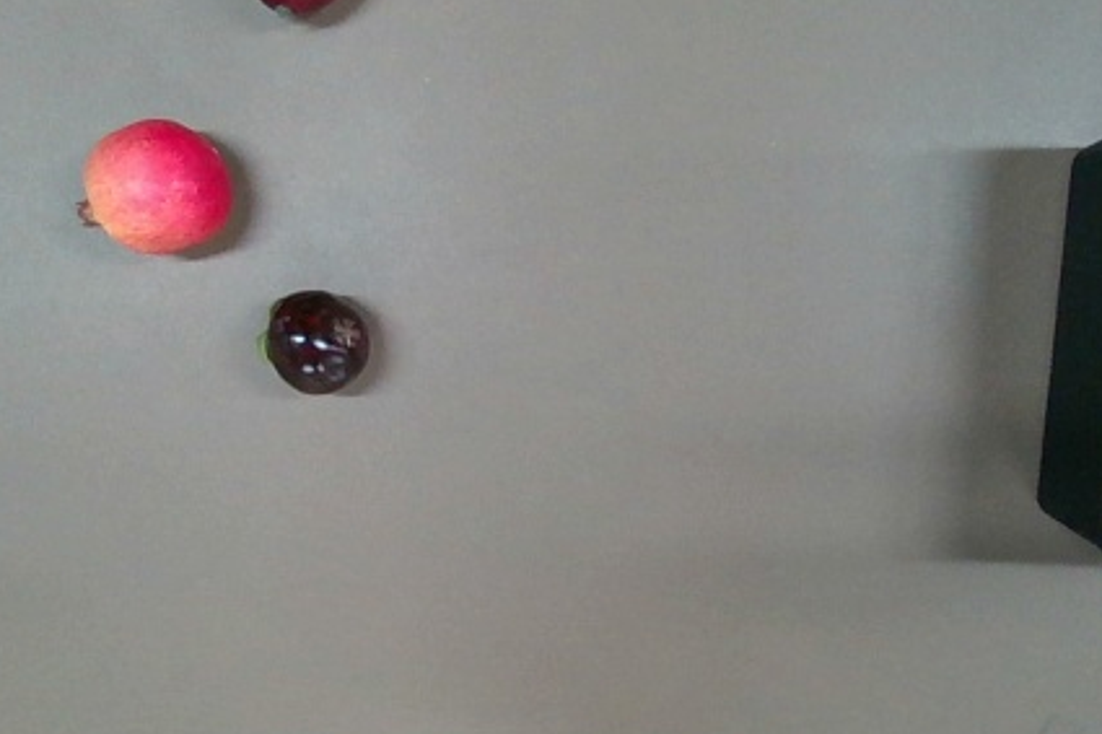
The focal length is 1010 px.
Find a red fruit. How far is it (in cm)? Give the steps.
Location: (156, 182)
Edges: (84, 186), (232, 186)
Size in the image = 232 - 84 = 148 px
Actual size ≈ 8.1 cm
Depth = focal length * actual size / size in the image = 1010 * 8.1 / 148 = 55.3 cm
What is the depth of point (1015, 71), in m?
0.59
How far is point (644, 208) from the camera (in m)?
0.61
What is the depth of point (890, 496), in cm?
62.5
